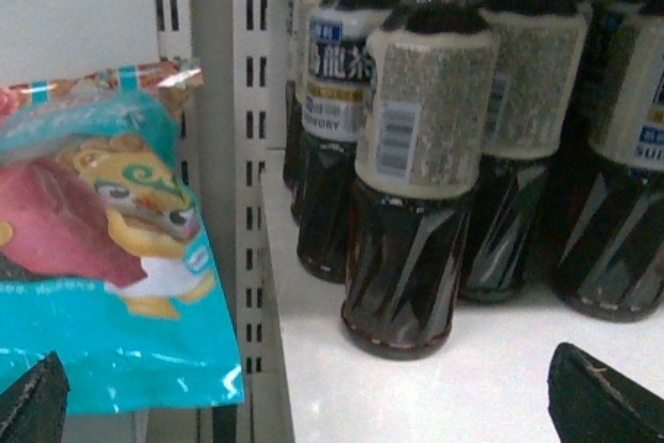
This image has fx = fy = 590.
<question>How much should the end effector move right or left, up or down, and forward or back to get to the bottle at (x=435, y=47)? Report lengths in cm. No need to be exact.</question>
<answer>The bottle at (x=435, y=47) is 7 centimetres right, 2 centimetres up and 19 centimetres forward.</answer>
